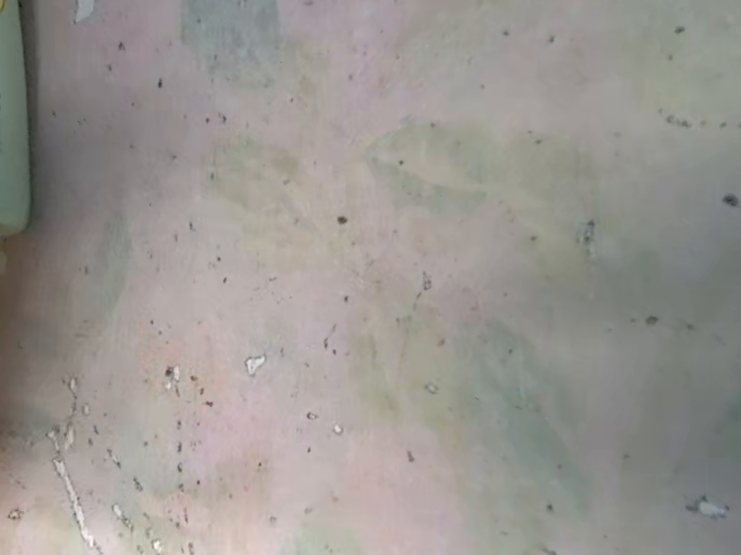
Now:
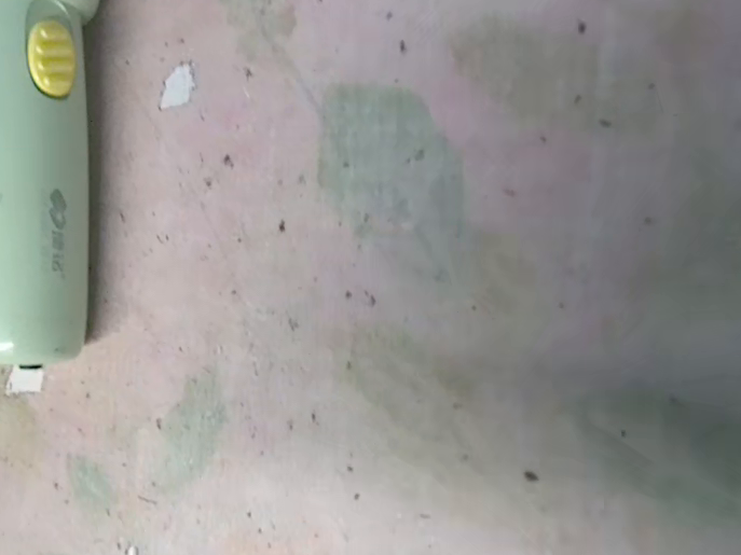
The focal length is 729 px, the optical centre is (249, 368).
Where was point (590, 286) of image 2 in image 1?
[367, 56]
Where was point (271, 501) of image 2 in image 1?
[166, 305]
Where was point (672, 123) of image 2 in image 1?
out of view
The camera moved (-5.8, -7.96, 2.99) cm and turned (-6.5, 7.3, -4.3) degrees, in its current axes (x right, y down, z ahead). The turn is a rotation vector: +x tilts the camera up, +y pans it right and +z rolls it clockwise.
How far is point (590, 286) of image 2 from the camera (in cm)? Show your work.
Match in image 1: (367, 56)
Lens distortion: small, but non-square pixels can throw off triangulation
Depth ≈ 15.3 cm
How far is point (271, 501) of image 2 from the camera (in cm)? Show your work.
Match in image 1: (166, 305)
Lens distortion: small, but non-square pixels can throw off triangulation
Depth ≈ 19.1 cm
